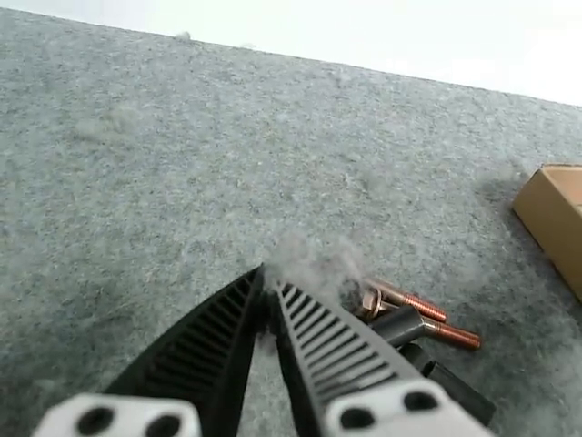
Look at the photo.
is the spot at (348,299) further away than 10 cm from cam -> yes
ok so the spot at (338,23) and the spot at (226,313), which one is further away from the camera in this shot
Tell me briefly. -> The spot at (338,23), by depth.
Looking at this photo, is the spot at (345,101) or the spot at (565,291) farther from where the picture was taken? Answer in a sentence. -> My answer is the spot at (345,101).
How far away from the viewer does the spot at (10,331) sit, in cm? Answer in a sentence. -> The spot at (10,331) sits about 18.2 cm away.
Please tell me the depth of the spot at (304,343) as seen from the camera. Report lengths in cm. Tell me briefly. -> Around 10.0 cm.
